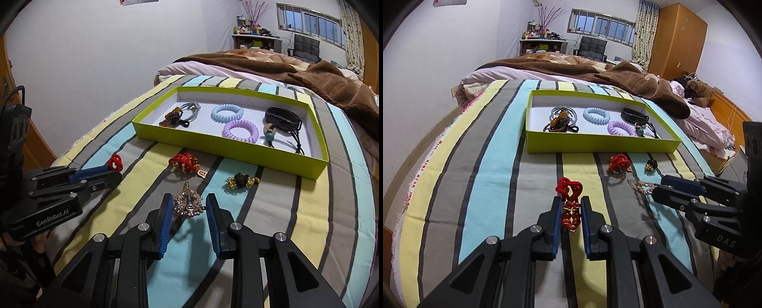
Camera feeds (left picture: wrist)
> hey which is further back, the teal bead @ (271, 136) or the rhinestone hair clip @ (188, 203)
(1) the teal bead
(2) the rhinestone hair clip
1
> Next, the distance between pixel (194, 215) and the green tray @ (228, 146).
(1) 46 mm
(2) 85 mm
2
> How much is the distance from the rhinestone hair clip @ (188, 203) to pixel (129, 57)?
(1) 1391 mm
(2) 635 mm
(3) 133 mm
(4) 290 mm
1
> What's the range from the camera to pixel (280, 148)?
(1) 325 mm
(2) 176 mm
2
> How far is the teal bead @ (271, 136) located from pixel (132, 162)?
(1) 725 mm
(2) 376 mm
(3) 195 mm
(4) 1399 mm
3
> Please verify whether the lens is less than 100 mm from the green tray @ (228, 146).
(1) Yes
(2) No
2
